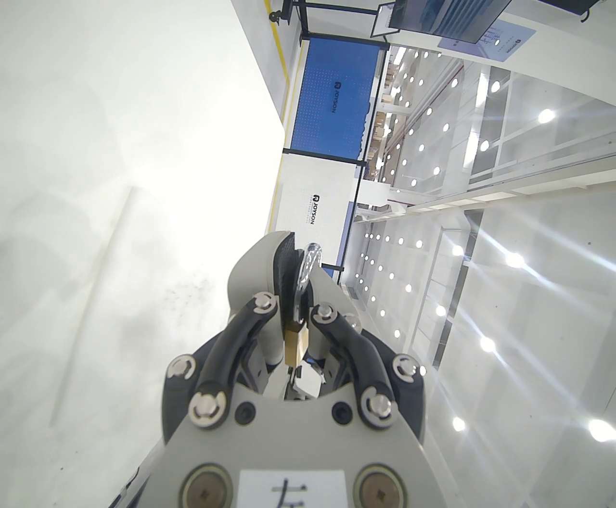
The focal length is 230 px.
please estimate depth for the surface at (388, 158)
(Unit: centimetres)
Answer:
617.2cm.
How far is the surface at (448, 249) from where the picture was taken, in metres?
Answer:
4.633m.
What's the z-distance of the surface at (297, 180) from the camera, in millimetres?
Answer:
3063mm.
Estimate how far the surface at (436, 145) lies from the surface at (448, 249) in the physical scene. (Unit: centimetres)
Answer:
241.6cm.
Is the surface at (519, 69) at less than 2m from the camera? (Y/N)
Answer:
N.
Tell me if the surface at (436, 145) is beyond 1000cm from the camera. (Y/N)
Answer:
N.
